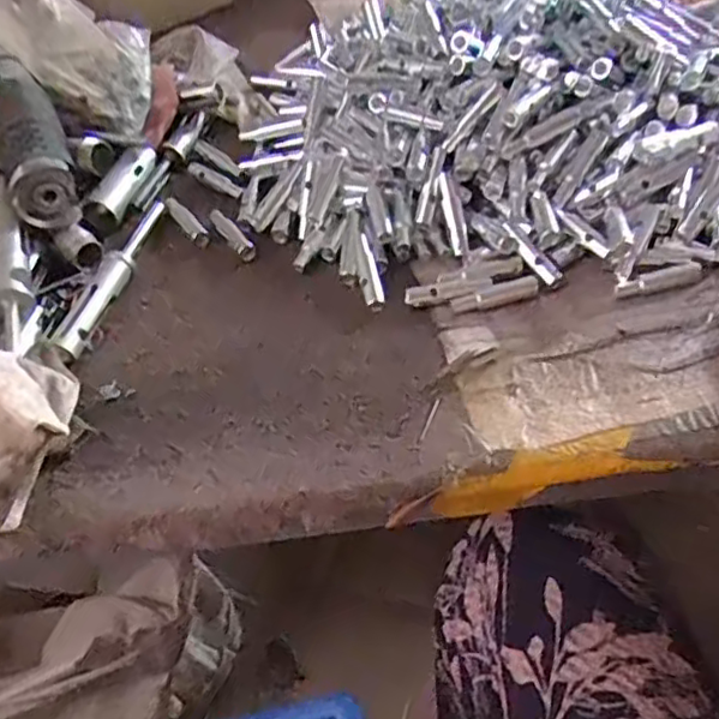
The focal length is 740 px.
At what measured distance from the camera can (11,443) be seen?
14.09 inches

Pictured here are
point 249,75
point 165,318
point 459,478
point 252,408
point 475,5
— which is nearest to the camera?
point 459,478

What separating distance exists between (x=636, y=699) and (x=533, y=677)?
5.6cm

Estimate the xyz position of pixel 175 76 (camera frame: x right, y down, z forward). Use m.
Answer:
(-0.137, -0.211, 0.576)

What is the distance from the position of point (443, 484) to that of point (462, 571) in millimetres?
149

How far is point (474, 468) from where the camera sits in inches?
13.97

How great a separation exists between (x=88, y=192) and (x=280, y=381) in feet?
0.698

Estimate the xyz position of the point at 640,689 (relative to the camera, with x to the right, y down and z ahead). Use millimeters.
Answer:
(154, 181, 395)

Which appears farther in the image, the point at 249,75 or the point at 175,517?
the point at 249,75

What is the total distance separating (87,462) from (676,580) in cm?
73.1

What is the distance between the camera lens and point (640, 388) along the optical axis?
1.229 ft

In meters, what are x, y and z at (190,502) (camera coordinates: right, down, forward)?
(-0.081, 0.069, 0.359)

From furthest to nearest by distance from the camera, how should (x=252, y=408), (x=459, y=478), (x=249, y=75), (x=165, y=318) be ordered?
(x=249, y=75), (x=165, y=318), (x=252, y=408), (x=459, y=478)

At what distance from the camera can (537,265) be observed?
0.435 m

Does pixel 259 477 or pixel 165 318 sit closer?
pixel 259 477

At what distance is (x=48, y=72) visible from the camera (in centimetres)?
53.5

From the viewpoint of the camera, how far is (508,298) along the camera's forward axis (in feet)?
1.408

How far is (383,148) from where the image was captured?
0.475 metres

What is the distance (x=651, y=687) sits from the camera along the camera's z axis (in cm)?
39.6

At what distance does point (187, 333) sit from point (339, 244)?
0.108m

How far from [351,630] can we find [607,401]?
0.606 m

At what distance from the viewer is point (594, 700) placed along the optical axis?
15.43 inches

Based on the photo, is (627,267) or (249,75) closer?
(627,267)
